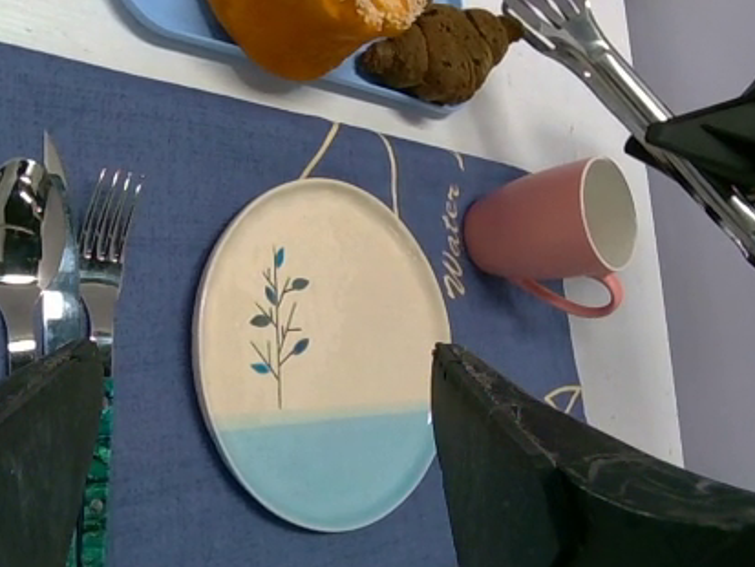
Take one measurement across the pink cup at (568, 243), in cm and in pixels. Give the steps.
Real span: about 11.3 cm
Endpoints: (478, 266), (634, 227)
Apparent span = sqrt((634 - 478)^2 + (266 - 227)^2) = 161 px
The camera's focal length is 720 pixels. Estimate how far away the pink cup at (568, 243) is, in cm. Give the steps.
Distance = focal length * real span / apparent span = 720 * 11.3 / 161 = 50.5 cm
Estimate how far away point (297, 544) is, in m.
0.401
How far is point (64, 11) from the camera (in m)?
0.356
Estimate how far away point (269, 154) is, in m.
0.423
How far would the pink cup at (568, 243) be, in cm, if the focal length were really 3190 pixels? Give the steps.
Distance = focal length * real span / apparent span = 3190 * 11.3 / 161 = 223.9 cm
